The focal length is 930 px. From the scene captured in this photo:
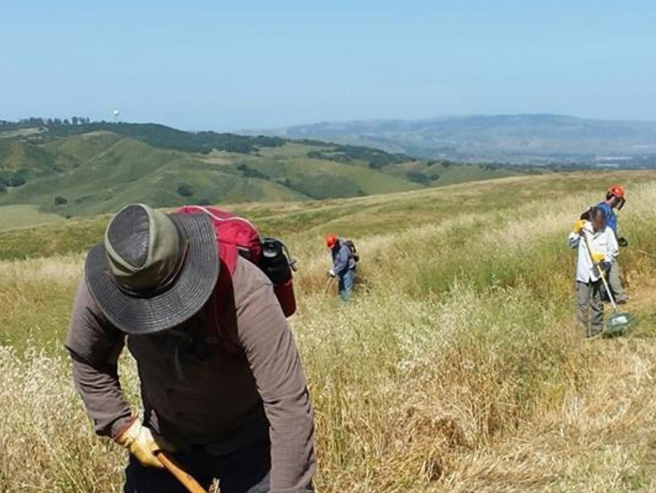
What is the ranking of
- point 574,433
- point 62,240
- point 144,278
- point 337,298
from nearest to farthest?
point 144,278
point 574,433
point 337,298
point 62,240

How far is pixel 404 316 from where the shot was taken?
26.6 ft

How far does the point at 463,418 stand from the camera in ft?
21.9

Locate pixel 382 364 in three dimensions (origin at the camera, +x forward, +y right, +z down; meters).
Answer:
(6.95, 0.41, 0.89)

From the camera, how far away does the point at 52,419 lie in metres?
4.79

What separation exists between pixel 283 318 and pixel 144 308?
0.45 metres

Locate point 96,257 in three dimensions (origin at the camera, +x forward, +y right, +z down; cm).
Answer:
(329, -78, 4)

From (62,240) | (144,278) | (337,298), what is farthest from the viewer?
(62,240)

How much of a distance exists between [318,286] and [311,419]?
15.8 metres

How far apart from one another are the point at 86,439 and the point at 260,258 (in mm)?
1807

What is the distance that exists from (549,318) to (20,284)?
51.0 ft

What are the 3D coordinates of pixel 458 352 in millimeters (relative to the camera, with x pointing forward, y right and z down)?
(7201, 1019, 822)

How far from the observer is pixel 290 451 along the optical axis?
10.0ft

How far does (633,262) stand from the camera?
50.8 ft

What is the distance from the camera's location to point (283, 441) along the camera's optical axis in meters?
3.05

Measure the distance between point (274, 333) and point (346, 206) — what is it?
52.7 metres

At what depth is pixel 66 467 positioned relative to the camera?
435cm

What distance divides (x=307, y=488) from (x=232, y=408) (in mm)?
450

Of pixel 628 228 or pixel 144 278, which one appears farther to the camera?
pixel 628 228

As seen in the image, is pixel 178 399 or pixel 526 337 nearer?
pixel 178 399

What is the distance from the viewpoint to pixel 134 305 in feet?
10.2

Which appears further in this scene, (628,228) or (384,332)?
(628,228)

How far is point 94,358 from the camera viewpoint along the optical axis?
11.7 feet
